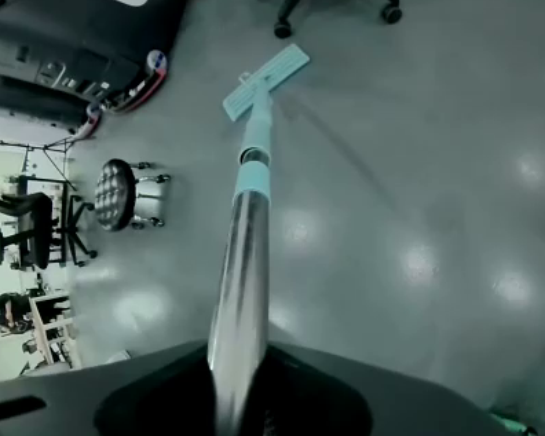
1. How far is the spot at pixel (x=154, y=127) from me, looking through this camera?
97.4 cm from the camera.
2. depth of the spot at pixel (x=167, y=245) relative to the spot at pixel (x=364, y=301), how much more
32.7 cm more distance.
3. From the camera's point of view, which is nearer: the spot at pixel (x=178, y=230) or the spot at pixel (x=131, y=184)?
The spot at pixel (x=131, y=184) is nearer.
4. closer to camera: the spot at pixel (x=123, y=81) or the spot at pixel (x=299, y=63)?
Looks like the spot at pixel (x=299, y=63).
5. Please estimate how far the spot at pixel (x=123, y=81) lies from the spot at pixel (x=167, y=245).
Estimated: 90.8 cm.
